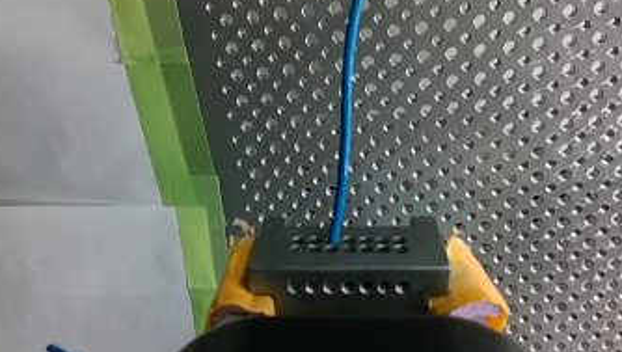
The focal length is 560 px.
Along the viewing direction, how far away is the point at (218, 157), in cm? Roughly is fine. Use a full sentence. The camera sees the point at (218, 157) at a depth of 46 cm.
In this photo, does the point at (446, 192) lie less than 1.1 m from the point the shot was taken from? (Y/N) Y
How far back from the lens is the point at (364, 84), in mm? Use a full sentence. Measured from the camera, the point at (364, 84) is 417 mm away.
